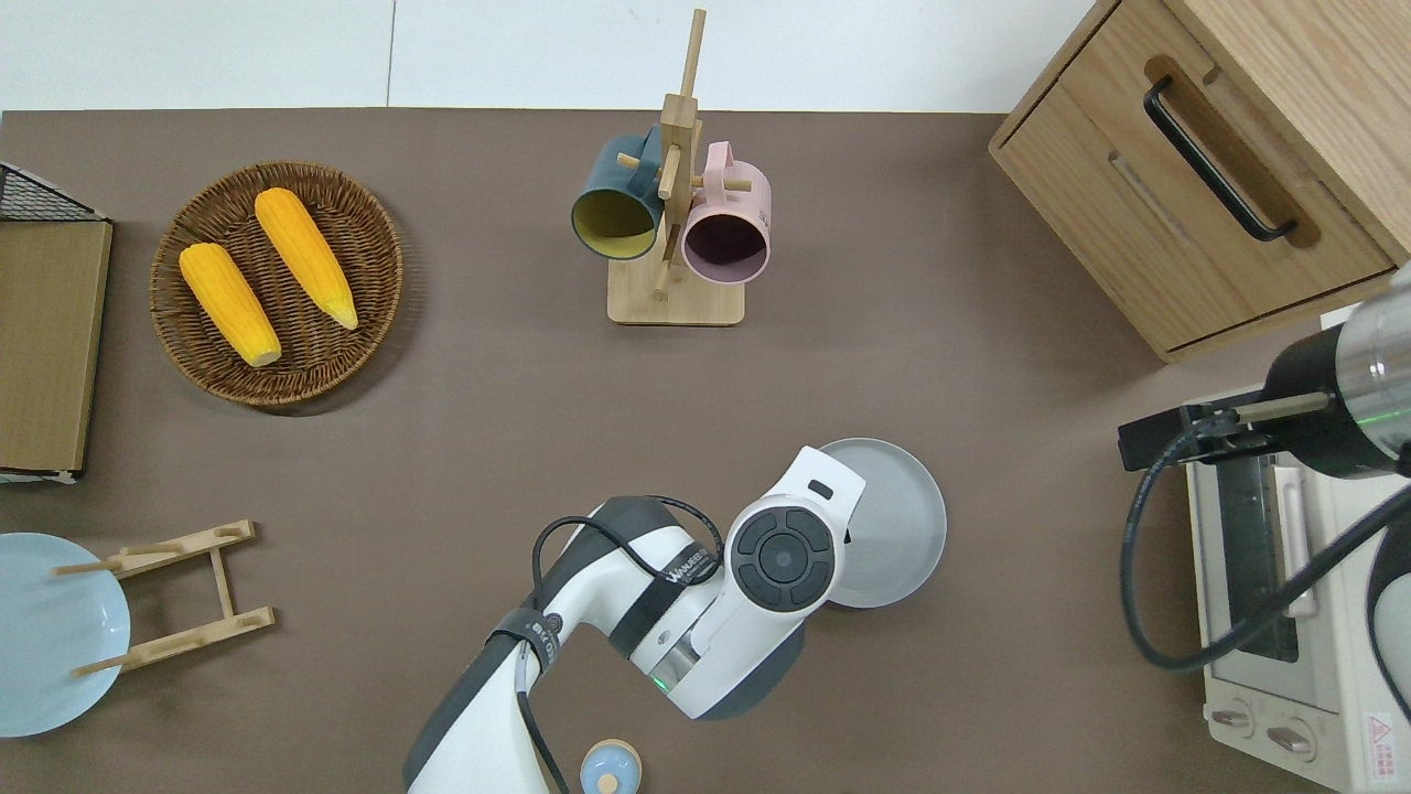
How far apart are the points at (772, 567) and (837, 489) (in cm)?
17.2
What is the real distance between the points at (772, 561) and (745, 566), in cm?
1.8
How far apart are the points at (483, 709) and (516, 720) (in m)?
0.02
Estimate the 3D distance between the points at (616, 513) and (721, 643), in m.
0.12
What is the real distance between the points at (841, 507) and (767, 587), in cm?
17.1
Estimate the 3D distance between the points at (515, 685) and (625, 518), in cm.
14.2
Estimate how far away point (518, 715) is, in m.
0.45
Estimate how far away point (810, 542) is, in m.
0.51
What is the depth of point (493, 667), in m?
0.46
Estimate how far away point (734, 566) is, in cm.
50.9
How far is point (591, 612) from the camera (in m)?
0.55
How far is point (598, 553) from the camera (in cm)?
54.5
